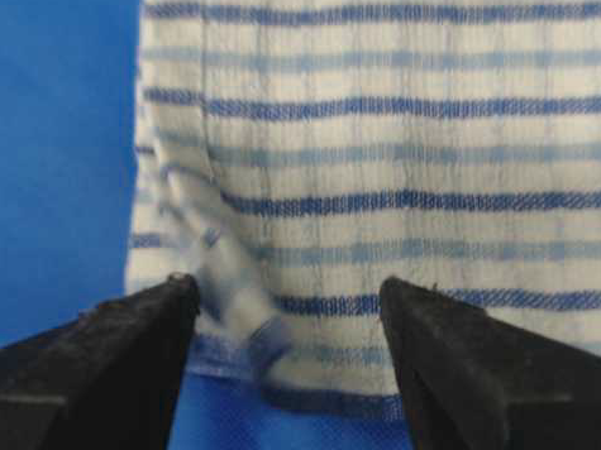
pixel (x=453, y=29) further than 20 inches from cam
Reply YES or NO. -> NO.
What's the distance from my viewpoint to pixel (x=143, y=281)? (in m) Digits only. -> 0.218
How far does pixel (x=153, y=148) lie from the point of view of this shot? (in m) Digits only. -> 0.227
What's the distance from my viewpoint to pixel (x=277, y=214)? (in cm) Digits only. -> 22.3
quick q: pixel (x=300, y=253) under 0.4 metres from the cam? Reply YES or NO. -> YES.
